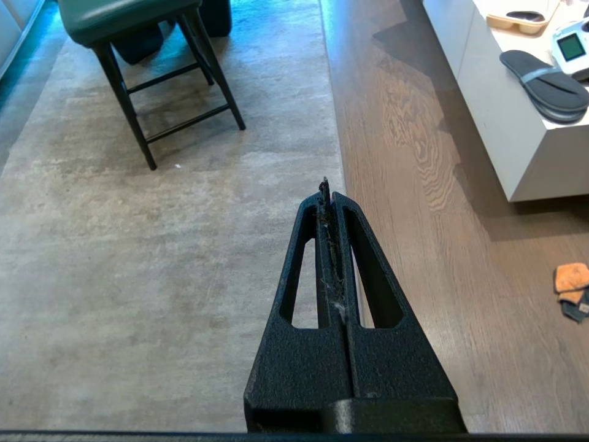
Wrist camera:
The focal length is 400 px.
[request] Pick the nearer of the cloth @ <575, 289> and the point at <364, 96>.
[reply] cloth @ <575, 289>
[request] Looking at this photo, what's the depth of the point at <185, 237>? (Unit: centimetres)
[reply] 139.6
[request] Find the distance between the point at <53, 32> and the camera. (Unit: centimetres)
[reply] 234.5
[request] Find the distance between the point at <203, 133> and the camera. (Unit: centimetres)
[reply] 168.7
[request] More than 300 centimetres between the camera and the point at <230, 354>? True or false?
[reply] False.
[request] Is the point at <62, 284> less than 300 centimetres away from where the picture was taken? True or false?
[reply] True.
